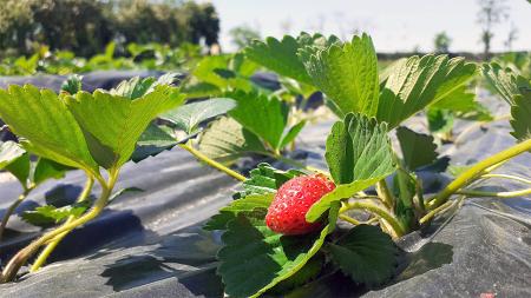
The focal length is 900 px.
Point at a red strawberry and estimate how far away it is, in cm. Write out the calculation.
Location: (296, 204)
Opposite edges: (274, 230), (321, 176)
Apparent span = √((321 − 274)² + (230 − 176)²) = 72 px
Actual span ≈ 2.9 cm
Depth = focal length × actual span / apparent span = 900 × 2.9 / 72 = 36.2 cm
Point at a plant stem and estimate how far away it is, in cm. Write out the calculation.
Location: (64, 234)
Opposite edges: (34, 271), (93, 178)
Apparent span = √((93 − 34)² + (271 − 178)²) = 110 px
Actual span ≈ 5.9 cm
Depth = focal length × actual span / apparent span = 900 × 5.9 / 110 = 48.3 cm
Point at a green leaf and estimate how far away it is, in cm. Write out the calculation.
Location: (118, 120)
Opposite edges: (85, 133), (183, 95)
Apparent span = √((183 − 85)² + (133 − 95)²) = 105 px
Actual span ≈ 4.4 cm
Depth = focal length × actual span / apparent span = 900 × 4.4 / 105 = 37.7 cm
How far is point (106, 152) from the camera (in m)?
0.394
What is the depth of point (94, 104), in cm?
37.3
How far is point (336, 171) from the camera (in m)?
0.362
